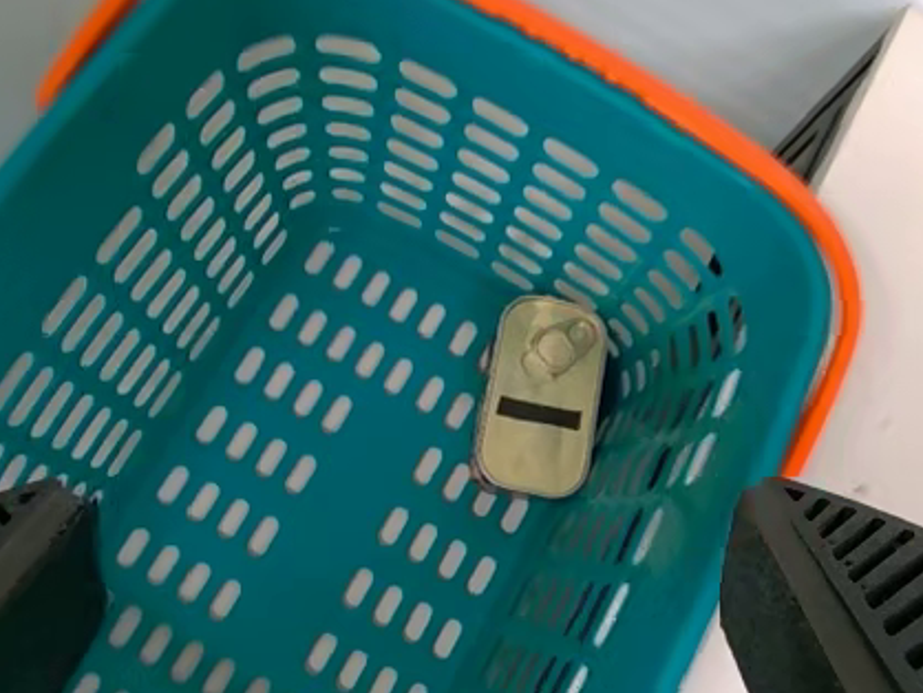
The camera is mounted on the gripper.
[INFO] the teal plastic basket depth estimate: 0.323 metres
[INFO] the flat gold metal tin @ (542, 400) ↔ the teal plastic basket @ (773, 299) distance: 0.139 metres
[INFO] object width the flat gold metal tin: 0.058 metres
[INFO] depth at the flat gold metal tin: 0.433 metres
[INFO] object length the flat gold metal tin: 0.102 metres
